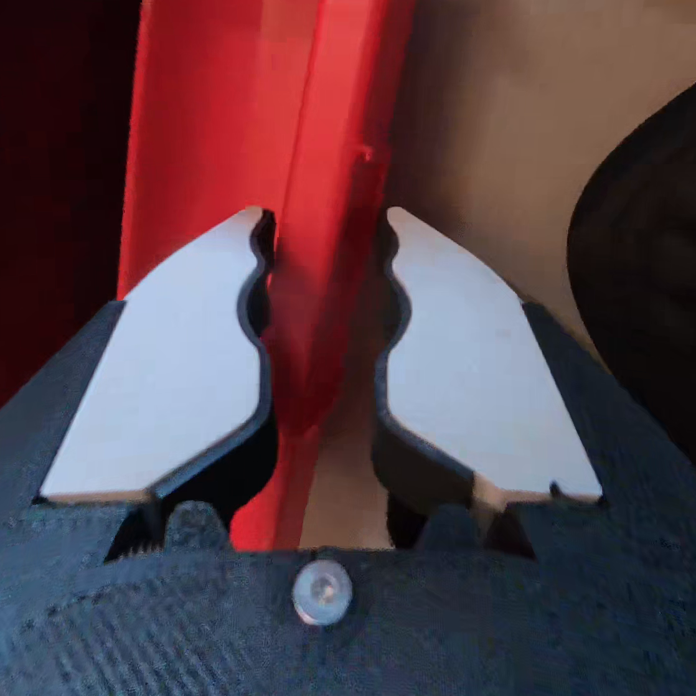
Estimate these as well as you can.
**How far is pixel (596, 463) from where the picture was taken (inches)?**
3 inches

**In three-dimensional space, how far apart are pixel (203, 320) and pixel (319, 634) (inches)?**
2 inches

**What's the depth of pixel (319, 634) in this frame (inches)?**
2 inches

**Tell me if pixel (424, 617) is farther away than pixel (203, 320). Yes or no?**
no

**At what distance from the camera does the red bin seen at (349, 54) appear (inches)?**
4 inches

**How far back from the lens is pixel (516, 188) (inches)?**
6 inches

